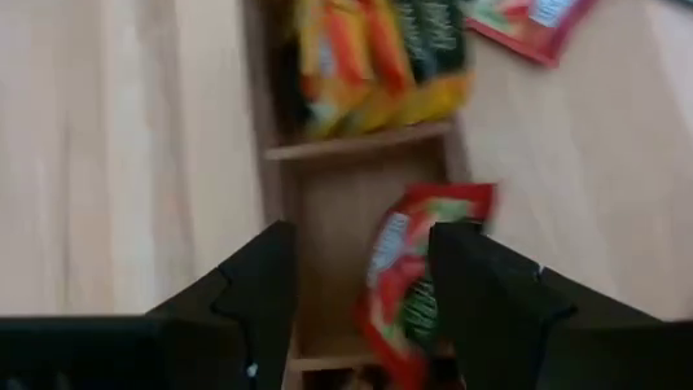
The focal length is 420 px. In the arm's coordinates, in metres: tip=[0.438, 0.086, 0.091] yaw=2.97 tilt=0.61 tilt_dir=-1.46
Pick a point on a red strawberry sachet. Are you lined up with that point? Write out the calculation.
Red strawberry sachet: at (406, 280)
Spot straight below the gripper: (376, 235)
Offset right in the picture: about 0.010 m
Offset up in the picture: about -0.016 m
Picture right, in the arm's axes = (cos(yaw), sin(yaw)) = (cos(2.97), sin(2.97)) = (-0.985, 0.171)
Picture up, in the arm's axes = (-sin(yaw), cos(yaw)) = (-0.171, -0.985)
Move = offset right * picture right + offset up * picture up = 0.010 * (-0.985, 0.171) + (-0.016) * (-0.171, -0.985) = (-0.007, 0.017) m
New position = tip + move = (0.438, 0.086) + (-0.007, 0.017) = (0.431, 0.103) m
Distance to move = sqrt((-0.007)^2 + 0.017^2) = 0.018 m
Lined up (within 0.02 m)? 0.018 < 0.02, so yes
